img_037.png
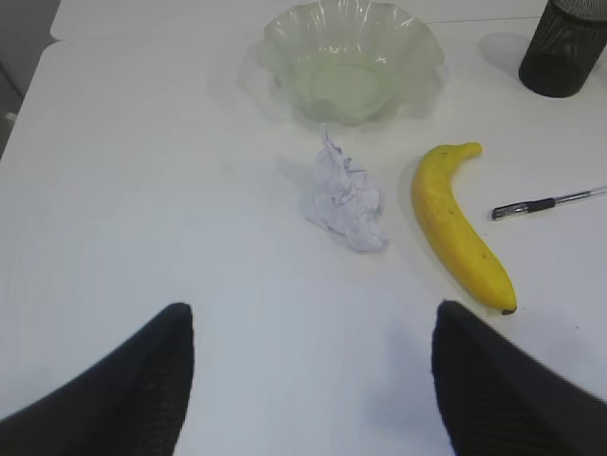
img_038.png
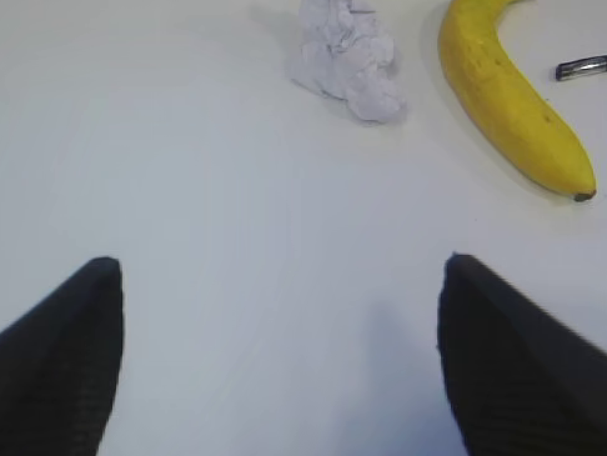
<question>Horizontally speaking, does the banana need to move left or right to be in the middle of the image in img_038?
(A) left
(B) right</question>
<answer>(A) left</answer>
